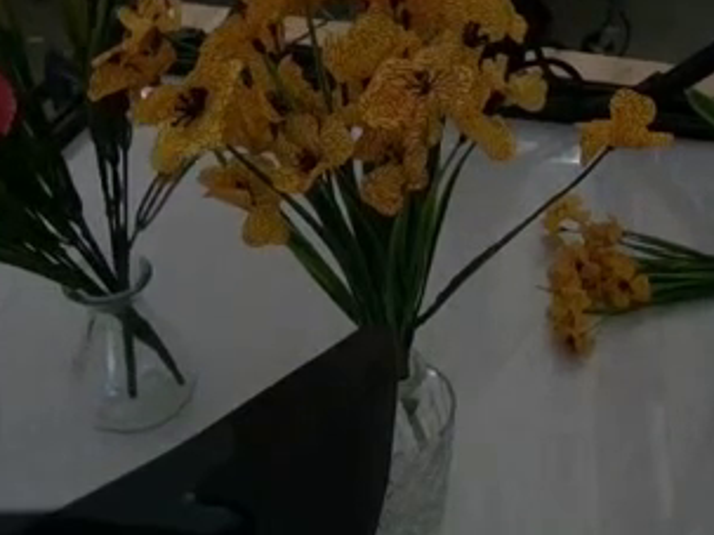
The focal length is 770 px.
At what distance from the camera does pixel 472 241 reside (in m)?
0.613

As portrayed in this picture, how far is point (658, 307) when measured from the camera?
21.74 inches

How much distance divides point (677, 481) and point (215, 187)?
1.110 ft

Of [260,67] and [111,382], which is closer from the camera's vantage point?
[260,67]

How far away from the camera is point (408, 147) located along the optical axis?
231 millimetres

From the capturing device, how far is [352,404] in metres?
0.084

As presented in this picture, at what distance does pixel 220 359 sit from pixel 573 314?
0.795ft

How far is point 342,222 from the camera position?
0.272 metres

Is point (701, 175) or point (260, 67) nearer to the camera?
point (260, 67)

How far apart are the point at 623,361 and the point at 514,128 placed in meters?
0.314

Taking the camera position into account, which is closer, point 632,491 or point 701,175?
point 632,491

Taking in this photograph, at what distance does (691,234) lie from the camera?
0.621 metres

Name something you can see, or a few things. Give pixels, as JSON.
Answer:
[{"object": "glass vase", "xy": [128, 349]}]

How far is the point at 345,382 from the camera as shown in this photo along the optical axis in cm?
8.7

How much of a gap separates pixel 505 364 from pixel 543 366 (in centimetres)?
2.6

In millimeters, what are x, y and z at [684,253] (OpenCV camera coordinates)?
(266, -11, 586)

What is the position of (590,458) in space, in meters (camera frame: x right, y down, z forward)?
(0.143, 0.117, 0.455)

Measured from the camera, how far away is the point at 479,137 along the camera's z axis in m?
0.245
